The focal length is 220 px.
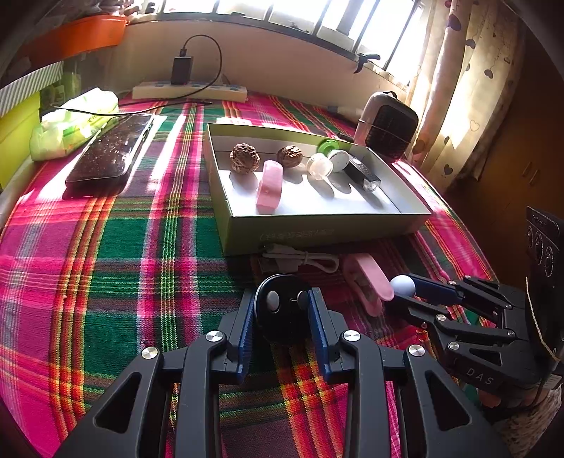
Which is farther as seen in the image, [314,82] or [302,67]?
[314,82]

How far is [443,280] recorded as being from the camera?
20.3 centimetres

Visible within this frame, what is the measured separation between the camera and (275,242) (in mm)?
146

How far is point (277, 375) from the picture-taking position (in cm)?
10.3

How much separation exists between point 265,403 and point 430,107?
682 mm

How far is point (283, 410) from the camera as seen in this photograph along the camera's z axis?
0.090m

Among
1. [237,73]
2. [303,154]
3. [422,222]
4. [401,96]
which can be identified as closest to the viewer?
[422,222]

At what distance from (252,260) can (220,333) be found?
7.4cm

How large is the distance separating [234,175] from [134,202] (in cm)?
9.8

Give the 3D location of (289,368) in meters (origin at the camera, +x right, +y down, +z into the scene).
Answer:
(0.004, 0.073, 0.108)

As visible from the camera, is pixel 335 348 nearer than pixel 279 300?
Yes

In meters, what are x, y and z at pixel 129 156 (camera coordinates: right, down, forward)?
(-0.153, -0.083, 0.166)

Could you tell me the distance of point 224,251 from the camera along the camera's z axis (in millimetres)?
140

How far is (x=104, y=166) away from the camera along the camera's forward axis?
5.84 inches

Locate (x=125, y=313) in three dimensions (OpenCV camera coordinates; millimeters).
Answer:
(-91, 43, 97)

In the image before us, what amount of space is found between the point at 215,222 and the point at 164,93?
378 millimetres

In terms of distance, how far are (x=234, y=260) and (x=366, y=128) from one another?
1.160 ft

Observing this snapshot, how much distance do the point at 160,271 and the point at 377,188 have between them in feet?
0.946

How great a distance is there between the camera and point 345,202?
0.232 m

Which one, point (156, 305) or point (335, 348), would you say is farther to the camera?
point (156, 305)

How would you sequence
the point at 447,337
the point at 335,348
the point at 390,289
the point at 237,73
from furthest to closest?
the point at 237,73
the point at 390,289
the point at 447,337
the point at 335,348

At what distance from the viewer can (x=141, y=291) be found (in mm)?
109

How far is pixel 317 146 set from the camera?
0.879 feet
